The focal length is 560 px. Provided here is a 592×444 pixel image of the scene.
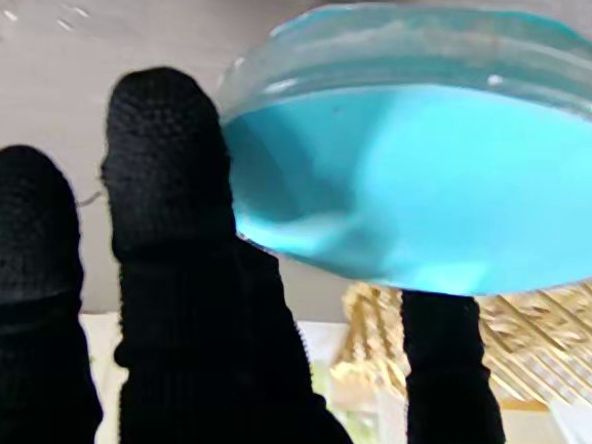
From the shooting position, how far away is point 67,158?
0.766 feet

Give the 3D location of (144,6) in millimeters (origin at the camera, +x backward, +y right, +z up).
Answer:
(-148, -41, 59)

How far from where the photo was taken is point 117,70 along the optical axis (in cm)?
17.4

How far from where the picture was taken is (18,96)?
0.624 ft

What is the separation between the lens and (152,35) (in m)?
0.159

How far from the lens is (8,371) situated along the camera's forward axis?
0.080m

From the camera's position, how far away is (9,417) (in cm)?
7.9

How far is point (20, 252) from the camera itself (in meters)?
0.078

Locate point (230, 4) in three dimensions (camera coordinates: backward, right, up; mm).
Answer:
(-147, -18, 59)

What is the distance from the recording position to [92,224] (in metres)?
0.306

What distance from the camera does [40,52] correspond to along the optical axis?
16.6cm

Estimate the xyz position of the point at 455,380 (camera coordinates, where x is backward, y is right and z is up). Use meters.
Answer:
(-0.129, 0.035, -0.035)
